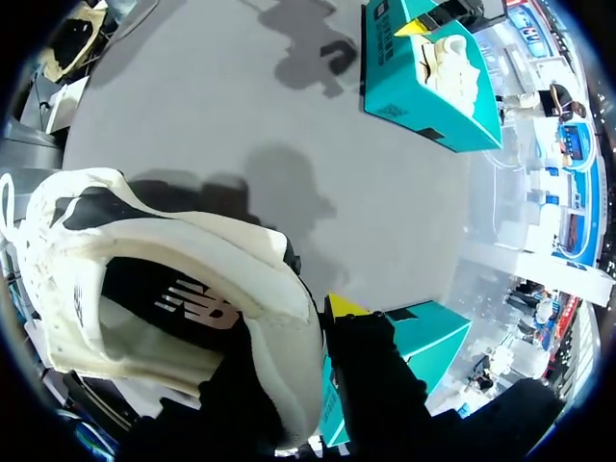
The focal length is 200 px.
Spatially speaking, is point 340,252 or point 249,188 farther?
point 340,252

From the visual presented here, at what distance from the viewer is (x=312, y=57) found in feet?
0.919

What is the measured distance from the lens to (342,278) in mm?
352

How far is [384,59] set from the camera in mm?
248

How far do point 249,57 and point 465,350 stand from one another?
1.296 metres

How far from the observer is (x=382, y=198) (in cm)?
35.4

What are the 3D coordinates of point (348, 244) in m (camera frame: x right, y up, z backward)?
(0.062, -0.040, -0.346)

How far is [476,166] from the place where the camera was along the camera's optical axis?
1.446ft

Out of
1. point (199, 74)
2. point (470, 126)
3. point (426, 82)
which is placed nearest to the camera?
point (199, 74)

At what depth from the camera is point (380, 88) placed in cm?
26.8

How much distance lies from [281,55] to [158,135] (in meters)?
0.244

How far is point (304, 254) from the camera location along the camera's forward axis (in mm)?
325

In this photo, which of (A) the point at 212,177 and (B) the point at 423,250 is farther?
(B) the point at 423,250

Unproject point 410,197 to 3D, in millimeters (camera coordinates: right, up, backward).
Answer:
(195, 48, -373)

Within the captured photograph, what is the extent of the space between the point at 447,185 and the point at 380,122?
22.7cm

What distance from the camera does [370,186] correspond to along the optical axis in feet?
1.124

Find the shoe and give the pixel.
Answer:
[184, 279]

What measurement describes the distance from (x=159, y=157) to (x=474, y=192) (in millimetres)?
726
